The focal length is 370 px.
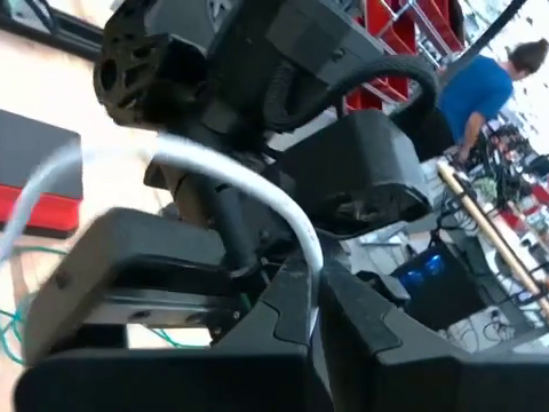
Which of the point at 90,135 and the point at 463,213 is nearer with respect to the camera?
the point at 90,135

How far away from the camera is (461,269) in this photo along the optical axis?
225.6 centimetres

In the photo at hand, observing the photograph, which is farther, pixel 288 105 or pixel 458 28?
pixel 458 28

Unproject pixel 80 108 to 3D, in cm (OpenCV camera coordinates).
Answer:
(-26.1, -13.2, 49.9)

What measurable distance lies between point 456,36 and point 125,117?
3611 mm

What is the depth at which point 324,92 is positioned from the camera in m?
0.166

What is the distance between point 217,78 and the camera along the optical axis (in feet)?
0.593

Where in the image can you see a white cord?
(244, 177)

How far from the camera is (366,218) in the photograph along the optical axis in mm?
157

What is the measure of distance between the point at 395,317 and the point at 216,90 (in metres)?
0.148

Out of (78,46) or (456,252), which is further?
(456,252)

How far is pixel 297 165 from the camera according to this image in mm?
154

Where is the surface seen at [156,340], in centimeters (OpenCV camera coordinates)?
(-12.0, 13.6, 37.4)

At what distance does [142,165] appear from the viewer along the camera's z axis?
0.513 metres

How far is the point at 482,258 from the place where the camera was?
7.582 feet

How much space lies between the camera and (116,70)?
0.693 ft

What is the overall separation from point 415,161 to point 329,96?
45mm

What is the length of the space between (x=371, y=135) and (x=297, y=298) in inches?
3.34
